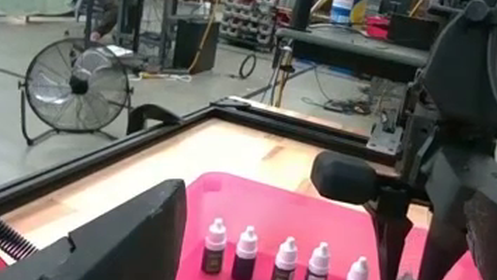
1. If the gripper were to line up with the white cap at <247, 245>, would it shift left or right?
The white cap at <247, 245>? left.
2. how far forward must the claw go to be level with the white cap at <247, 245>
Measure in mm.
Something like 262 millimetres.
